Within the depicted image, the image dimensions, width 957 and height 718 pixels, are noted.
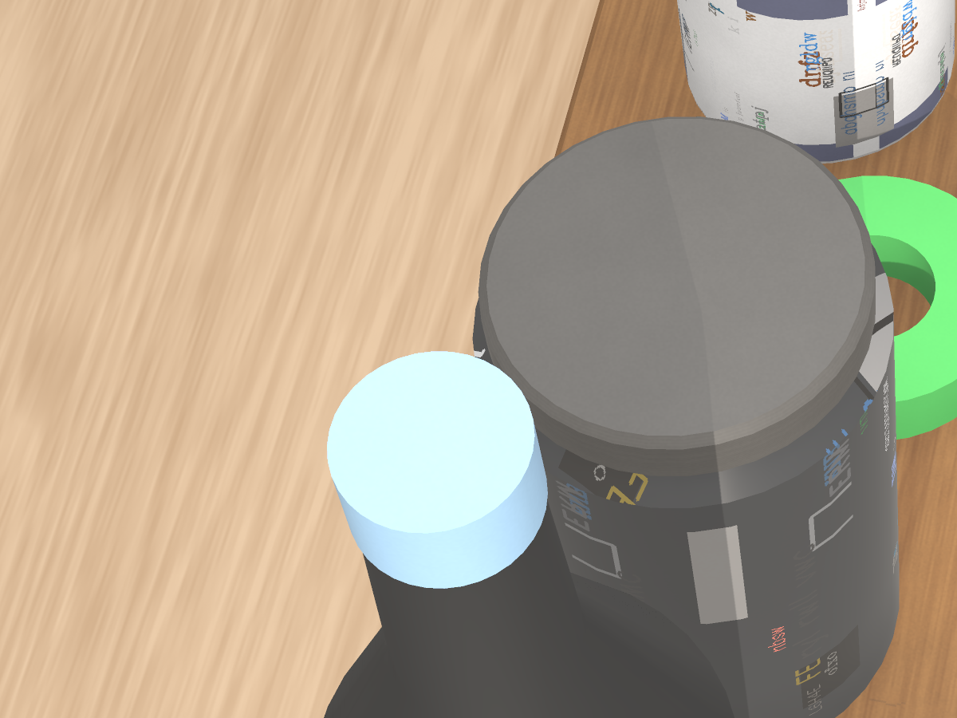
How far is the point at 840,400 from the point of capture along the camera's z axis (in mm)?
608

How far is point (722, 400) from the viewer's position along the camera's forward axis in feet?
1.95

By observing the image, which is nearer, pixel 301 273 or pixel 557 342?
pixel 557 342

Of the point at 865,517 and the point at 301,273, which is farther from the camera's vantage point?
the point at 301,273

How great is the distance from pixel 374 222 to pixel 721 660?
111.3 cm

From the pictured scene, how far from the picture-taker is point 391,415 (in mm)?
426

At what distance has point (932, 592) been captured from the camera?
73.3 cm

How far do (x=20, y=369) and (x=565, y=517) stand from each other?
3.770 ft

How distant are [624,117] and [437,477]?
1.355ft

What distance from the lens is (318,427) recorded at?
169.2 cm

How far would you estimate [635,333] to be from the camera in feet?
1.98

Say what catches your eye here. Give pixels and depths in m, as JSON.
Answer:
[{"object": "jar", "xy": [711, 396], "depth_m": 0.595}]

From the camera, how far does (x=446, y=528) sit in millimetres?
415

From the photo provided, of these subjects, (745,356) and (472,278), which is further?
(472,278)

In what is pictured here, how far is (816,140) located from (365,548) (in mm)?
386

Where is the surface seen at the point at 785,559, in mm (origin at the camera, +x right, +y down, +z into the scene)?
(66, 43, 633)

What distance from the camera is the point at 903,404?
2.436 feet

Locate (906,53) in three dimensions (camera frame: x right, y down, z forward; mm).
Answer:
(111, -80, 770)
